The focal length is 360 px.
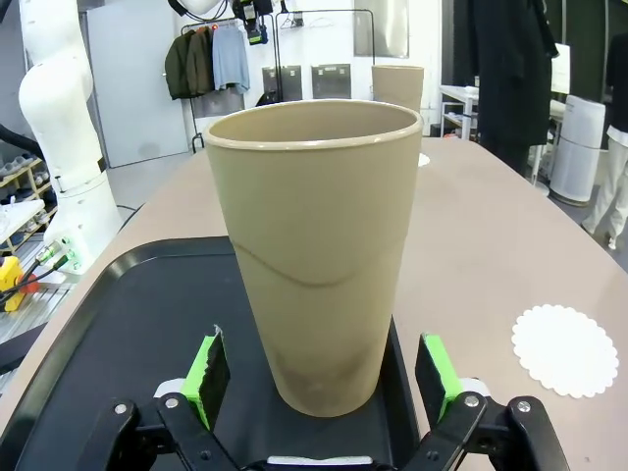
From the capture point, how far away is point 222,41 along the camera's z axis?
317.8cm

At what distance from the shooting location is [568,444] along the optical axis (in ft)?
0.494

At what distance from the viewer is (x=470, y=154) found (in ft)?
1.966

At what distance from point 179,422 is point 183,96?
3.957 meters

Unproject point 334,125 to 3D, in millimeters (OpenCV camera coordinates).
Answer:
(9, -60, 169)

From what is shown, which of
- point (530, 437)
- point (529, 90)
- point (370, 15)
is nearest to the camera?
point (530, 437)

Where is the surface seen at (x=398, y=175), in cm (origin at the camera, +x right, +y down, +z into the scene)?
(2.7, -2.3, 11.2)

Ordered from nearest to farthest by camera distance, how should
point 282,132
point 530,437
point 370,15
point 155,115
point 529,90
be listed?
point 530,437 < point 282,132 < point 529,90 < point 370,15 < point 155,115

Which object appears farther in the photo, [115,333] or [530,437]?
[115,333]

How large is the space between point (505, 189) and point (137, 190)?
3.261 m

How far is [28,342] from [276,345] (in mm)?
496

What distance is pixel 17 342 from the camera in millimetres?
403

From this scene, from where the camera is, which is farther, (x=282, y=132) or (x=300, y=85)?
(x=300, y=85)

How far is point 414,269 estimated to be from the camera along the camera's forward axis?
1.030ft

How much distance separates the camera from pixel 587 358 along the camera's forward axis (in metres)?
0.201

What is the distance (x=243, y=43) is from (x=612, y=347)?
3.924m

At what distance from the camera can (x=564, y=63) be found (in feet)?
6.722

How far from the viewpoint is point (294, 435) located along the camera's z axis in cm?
18.0

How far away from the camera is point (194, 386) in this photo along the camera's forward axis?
100 millimetres

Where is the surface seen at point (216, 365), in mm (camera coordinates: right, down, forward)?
(-36, 43, 120)

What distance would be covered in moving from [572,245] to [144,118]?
424.6 centimetres

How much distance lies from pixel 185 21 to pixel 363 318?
421.3 cm

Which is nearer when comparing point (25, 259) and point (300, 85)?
point (25, 259)
